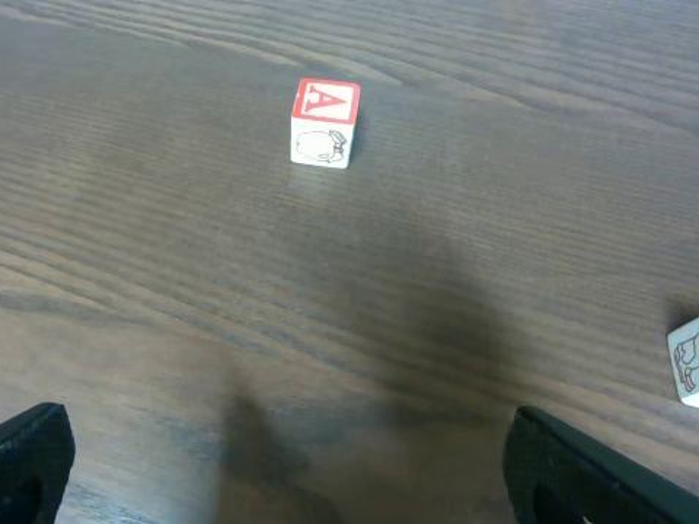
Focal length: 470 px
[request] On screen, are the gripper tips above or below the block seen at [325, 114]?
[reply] below
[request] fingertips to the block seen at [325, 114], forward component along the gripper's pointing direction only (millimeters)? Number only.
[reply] 162
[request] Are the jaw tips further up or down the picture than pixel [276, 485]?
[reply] up
